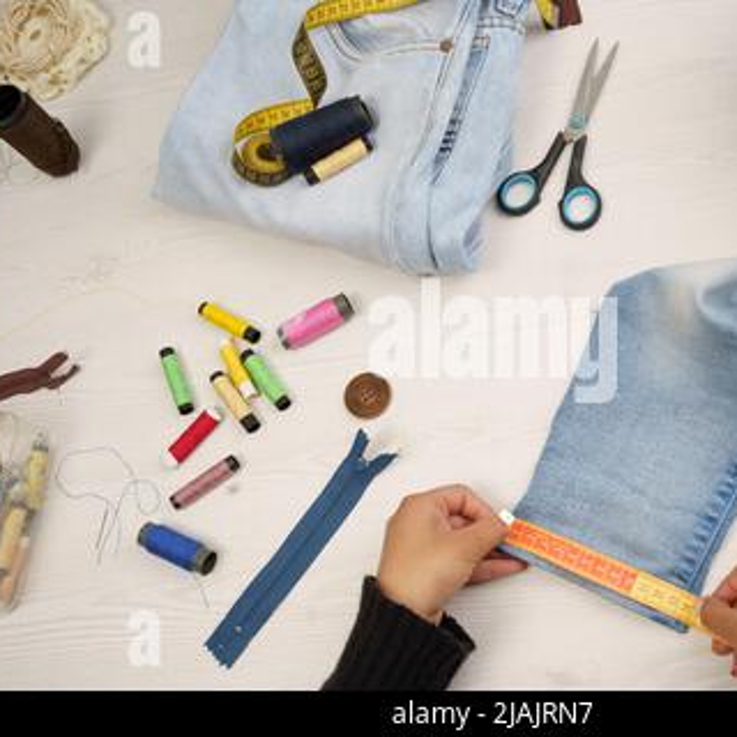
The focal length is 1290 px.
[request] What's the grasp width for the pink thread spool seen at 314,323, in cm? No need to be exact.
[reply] 2 centimeters
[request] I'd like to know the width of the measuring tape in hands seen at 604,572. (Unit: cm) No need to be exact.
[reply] 2 centimeters
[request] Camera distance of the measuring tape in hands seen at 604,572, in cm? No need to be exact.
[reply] 84 centimeters
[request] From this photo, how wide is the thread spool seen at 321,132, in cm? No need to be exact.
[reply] 3 centimeters
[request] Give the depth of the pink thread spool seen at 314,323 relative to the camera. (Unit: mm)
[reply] 925 millimeters
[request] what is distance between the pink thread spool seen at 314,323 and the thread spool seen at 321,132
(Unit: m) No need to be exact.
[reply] 0.14 meters
